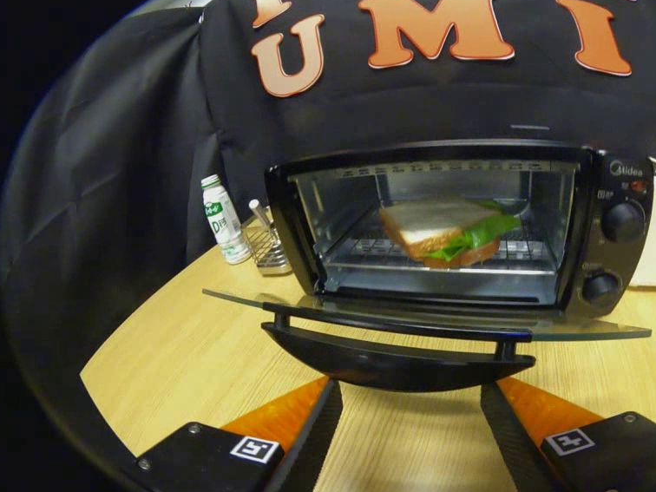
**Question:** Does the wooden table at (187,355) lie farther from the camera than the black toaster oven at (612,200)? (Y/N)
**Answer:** Y

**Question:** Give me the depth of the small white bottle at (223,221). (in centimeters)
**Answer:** Estimated at 50.0 centimeters.

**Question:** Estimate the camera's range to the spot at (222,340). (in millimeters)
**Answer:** The spot at (222,340) sits about 343 millimeters away.

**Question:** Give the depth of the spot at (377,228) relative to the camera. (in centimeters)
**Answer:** 35.9 centimeters from the camera.

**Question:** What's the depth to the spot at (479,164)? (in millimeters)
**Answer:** Looks like 162 millimeters.

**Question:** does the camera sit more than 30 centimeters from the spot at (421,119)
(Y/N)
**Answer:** Y

